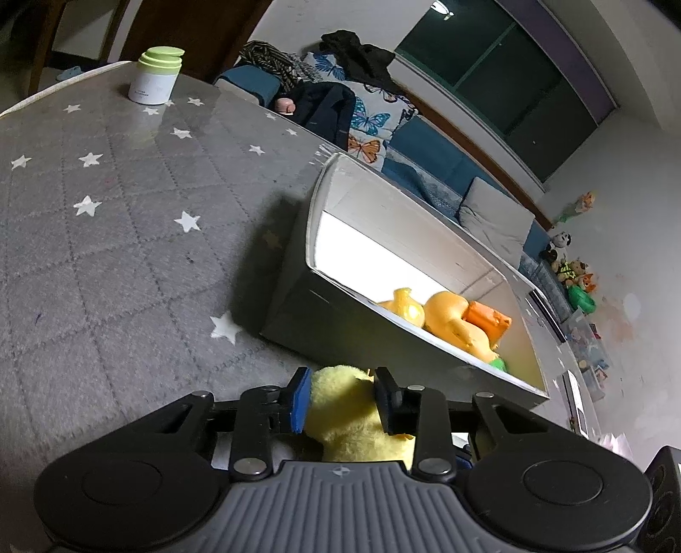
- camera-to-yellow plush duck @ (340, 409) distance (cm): 15.6
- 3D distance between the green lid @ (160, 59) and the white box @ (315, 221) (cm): 32.8
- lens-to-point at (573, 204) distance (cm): 222.2
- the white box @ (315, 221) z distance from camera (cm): 19.0
